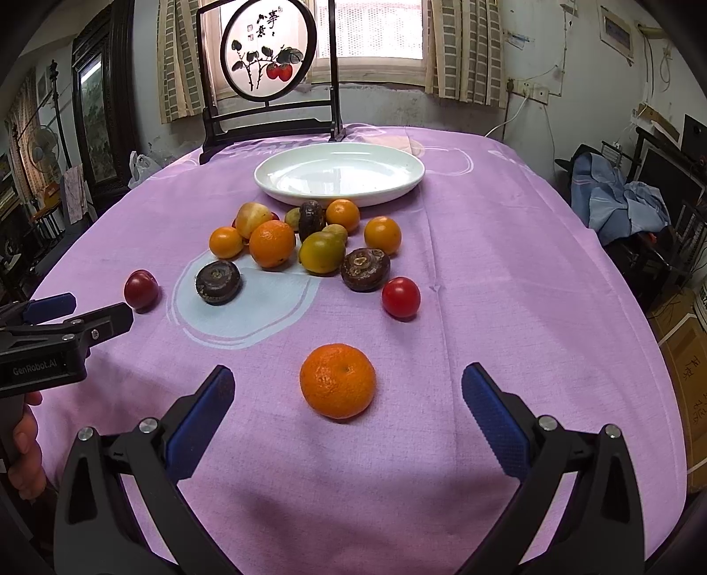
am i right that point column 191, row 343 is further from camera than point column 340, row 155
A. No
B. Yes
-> A
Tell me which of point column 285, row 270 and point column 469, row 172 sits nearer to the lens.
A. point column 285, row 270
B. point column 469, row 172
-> A
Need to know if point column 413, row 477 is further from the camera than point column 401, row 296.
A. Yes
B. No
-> B
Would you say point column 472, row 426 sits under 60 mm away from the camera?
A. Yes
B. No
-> B
